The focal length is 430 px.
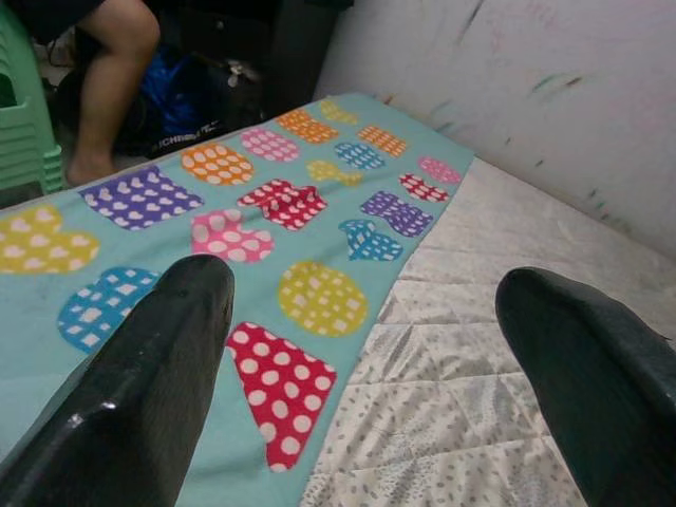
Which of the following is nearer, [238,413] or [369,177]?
[238,413]

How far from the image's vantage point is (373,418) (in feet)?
1.615

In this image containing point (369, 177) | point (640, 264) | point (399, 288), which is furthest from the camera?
point (640, 264)

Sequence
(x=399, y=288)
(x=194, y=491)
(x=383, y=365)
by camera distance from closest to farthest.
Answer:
1. (x=194, y=491)
2. (x=383, y=365)
3. (x=399, y=288)

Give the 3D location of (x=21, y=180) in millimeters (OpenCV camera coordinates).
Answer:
(-769, -174, 1026)

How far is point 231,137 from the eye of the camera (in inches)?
35.03

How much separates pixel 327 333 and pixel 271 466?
193mm

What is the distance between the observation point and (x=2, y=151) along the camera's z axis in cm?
96.1

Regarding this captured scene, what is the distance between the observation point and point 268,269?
2.020 ft

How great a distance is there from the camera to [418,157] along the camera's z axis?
119.0 cm

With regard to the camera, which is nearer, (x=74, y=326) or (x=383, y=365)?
(x=74, y=326)

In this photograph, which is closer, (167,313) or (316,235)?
(167,313)

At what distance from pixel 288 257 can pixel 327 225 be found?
0.134m

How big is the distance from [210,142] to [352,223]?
0.325m

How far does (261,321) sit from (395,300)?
0.751 feet

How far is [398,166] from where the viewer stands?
1093mm

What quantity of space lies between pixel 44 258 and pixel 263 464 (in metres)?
0.351

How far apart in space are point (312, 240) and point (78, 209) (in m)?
0.337

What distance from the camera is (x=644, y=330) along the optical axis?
0.228 ft

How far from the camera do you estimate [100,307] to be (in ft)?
1.555

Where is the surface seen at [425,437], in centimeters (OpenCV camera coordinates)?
(9.6, 21.5, 49.7)

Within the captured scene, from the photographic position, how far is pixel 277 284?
1.963 feet

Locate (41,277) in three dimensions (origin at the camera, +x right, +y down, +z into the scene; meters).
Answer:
(-0.338, 0.028, 0.481)
